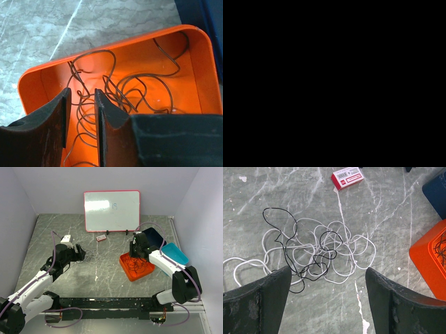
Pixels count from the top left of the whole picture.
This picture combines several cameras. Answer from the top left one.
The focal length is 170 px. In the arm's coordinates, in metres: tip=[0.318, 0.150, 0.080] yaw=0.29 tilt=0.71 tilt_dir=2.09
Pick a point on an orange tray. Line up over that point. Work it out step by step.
Orange tray: pixel (204, 76)
Spot straight below the gripper: (95, 76)
Gap right in the image ≈ 0.109 m
Gap up in the image ≈ 0.012 m
Image right, in the arm's axes = (cos(yaw), sin(yaw)) = (cos(0.29), sin(0.29)) = (0.958, 0.286)
Image up, in the arm's axes = (-sin(yaw), cos(yaw)) = (-0.286, 0.958)
Move = gap right × image right + gap up × image up = 0.109 × (0.958, 0.286) + 0.012 × (-0.286, 0.958) = (0.101, 0.043) m
Goal = tip + move = (0.318, 0.150) + (0.101, 0.043) = (0.419, 0.193) m
Length of the move = √(0.101² + 0.043²) = 0.110 m
Already lined up (within 0.02 m)? 0.110 ≥ 0.02, so no
